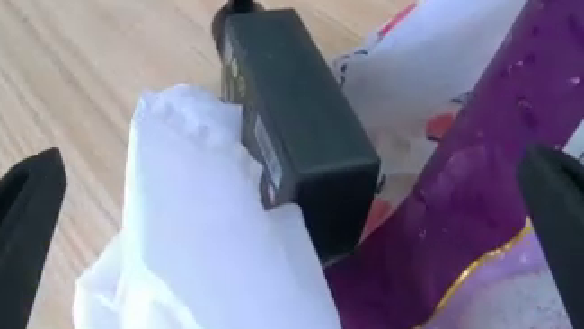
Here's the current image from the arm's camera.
viewer distance to the spot at [565, 254]:
10.3 cm
sensor-to-spot at [399, 40] distance:
27.9 cm
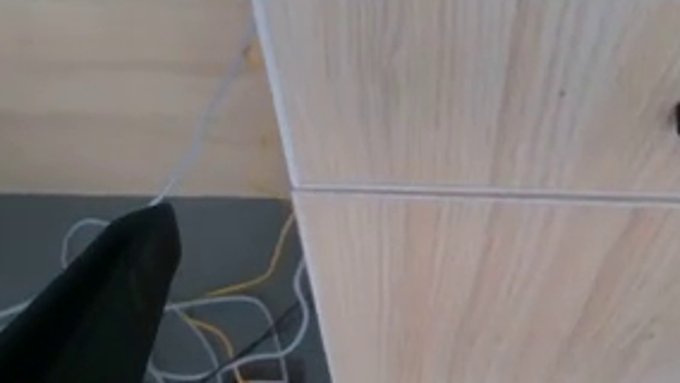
viewer distance to the spot at [676, 238]:
38.6 cm
sensor-to-spot at [563, 175] distance:
34.9 cm
